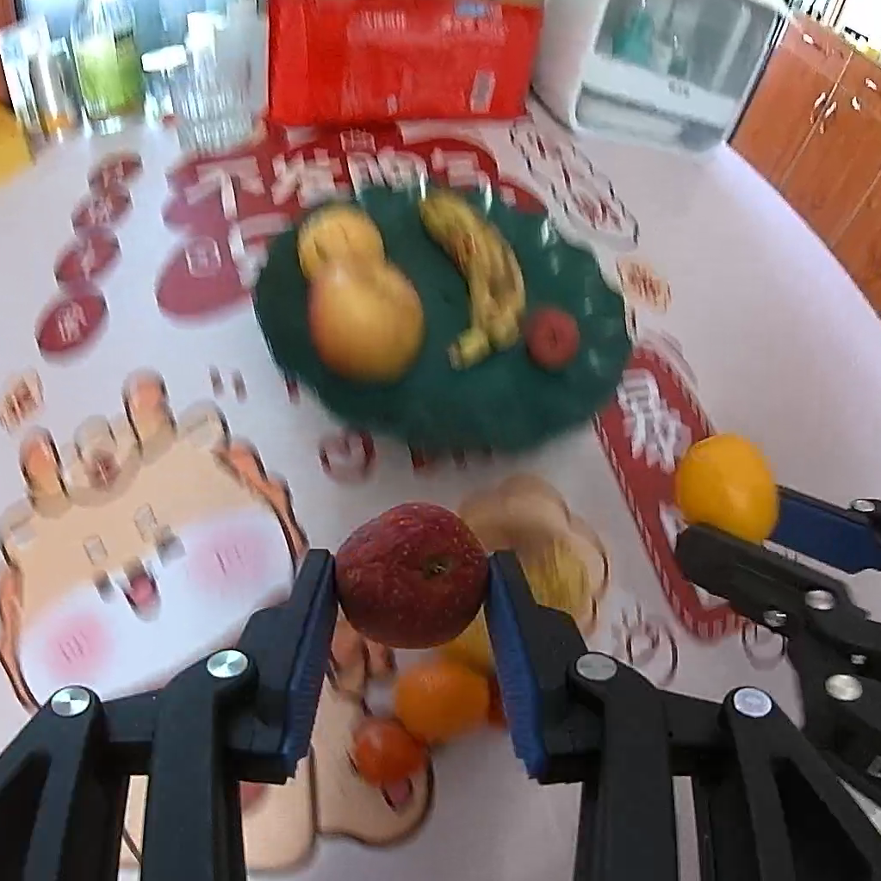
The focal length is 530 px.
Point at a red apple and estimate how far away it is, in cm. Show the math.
Location: (412, 573)
Opposite edges: (335, 575), (488, 575)
Size in pixels = 488 - 335 = 153 px
True size ≈ 3.2 cm
Distance = focal length * true size / size in pixels = 530 * 3.2 / 153 = 11.1 cm
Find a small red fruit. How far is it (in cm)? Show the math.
Location: (555, 335)
Opposite edges: (552, 307), (552, 369)
Size in pixels = 369 - 307 = 62 px
True size ≈ 3.7 cm
Distance = focal length * true size / size in pixels = 530 * 3.7 / 62 = 31.6 cm
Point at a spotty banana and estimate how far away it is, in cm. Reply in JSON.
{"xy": [484, 279], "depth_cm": 31.1}
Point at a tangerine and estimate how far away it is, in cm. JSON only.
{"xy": [441, 698], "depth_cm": 18.8}
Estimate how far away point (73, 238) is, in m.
0.350
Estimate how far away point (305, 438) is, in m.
0.281
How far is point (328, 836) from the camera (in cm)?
18.0
